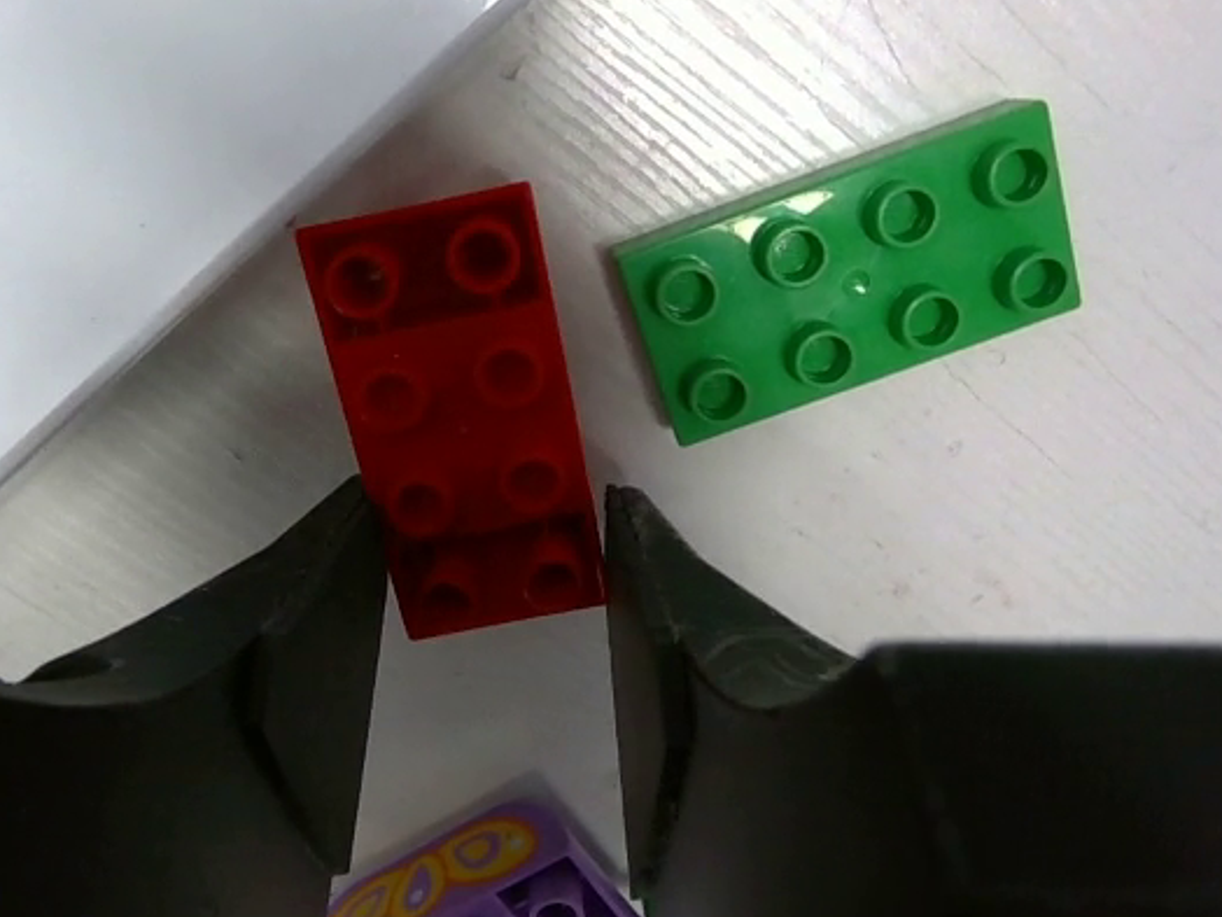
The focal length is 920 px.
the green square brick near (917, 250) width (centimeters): 3.2
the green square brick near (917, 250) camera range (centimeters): 13.1
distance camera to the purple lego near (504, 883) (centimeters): 15.5
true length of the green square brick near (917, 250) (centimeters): 6.2
